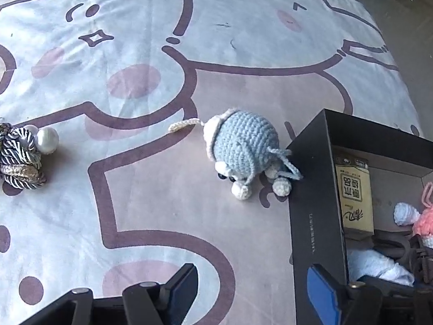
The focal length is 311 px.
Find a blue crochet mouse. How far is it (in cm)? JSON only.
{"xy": [242, 149], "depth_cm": 21.0}
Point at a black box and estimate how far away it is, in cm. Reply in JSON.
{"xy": [311, 227], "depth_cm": 22.1}
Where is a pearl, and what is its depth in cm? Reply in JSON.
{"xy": [47, 140], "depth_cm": 17.9}
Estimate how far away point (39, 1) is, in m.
0.246
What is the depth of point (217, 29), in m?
0.310
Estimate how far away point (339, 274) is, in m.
0.183
